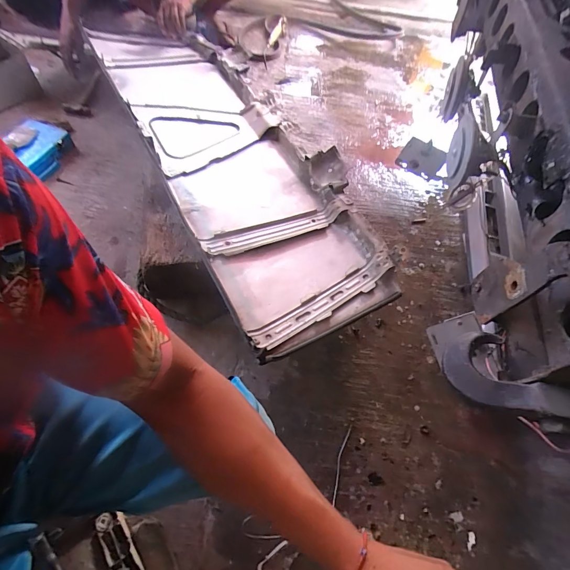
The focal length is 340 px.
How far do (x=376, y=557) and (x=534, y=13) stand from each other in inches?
36.79

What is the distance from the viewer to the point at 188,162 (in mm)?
1056

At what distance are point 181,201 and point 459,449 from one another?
83.4cm

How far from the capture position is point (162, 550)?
0.60m

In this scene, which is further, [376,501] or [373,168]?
[373,168]

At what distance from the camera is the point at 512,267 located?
35.6cm

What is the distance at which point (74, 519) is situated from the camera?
611 mm

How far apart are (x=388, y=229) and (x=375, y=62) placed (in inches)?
55.00

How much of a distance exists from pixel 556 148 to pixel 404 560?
486 mm

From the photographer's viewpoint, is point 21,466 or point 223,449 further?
point 21,466

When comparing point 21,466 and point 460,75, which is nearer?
point 21,466

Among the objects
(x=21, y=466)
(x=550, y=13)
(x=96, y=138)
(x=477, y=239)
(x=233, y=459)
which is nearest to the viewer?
(x=233, y=459)

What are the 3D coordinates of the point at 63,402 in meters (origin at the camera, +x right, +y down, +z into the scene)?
(-0.257, 0.137, 0.391)

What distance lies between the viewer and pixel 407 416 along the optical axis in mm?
767

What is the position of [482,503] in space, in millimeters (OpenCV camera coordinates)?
(409, 452, 697)

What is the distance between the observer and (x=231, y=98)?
1084 mm

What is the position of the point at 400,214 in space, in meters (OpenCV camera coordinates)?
(0.383, -0.235, 1.116)

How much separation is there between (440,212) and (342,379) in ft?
2.28

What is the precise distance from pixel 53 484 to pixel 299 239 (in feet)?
2.04

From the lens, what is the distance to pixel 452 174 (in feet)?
1.78

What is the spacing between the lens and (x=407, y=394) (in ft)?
2.61

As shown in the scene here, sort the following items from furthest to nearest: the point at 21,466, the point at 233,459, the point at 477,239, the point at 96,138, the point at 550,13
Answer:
the point at 96,138 > the point at 477,239 > the point at 550,13 > the point at 21,466 > the point at 233,459

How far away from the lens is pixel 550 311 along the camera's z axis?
35.4 cm
